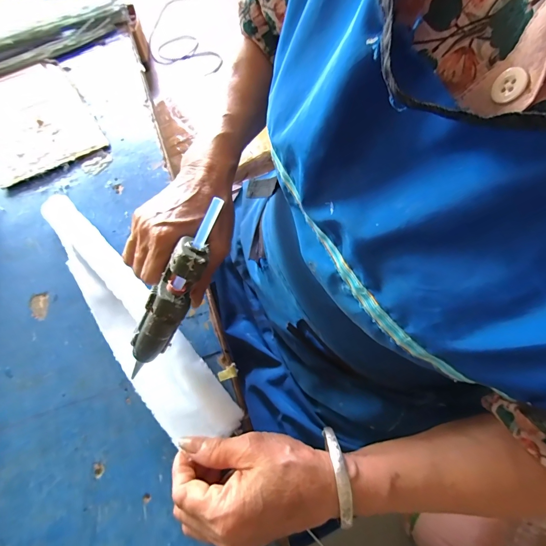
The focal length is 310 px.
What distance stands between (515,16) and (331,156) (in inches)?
3.53

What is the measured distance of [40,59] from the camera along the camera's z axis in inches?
20.91

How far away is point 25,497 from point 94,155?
0.393 metres

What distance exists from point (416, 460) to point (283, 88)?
0.285 m

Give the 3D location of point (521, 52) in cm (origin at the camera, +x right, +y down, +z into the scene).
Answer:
(9.5, -8.5, 11.9)

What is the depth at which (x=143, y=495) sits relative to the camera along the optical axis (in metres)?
0.254

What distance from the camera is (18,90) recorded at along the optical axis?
0.492 meters

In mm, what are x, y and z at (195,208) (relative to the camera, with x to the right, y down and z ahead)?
(-63, -53, 252)

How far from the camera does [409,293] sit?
0.174 metres

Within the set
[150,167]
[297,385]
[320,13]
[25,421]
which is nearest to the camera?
[320,13]

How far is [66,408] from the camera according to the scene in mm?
288

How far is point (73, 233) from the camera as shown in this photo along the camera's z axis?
351 mm

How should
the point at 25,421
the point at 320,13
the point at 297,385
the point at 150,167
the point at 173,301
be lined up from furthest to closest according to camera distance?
the point at 150,167
the point at 297,385
the point at 25,421
the point at 173,301
the point at 320,13

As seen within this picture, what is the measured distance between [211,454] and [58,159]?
43.0 cm

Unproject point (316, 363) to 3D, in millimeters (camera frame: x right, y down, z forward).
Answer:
(50, 104, 356)

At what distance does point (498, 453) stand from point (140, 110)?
59.4 centimetres

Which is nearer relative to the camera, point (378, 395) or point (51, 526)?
point (51, 526)

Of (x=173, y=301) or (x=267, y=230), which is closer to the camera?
(x=173, y=301)

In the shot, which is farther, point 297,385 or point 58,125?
point 58,125

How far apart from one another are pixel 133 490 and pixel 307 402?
7.63 inches

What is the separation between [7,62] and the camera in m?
0.526

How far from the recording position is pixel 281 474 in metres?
0.203

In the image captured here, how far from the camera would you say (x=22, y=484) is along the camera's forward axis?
0.861 ft
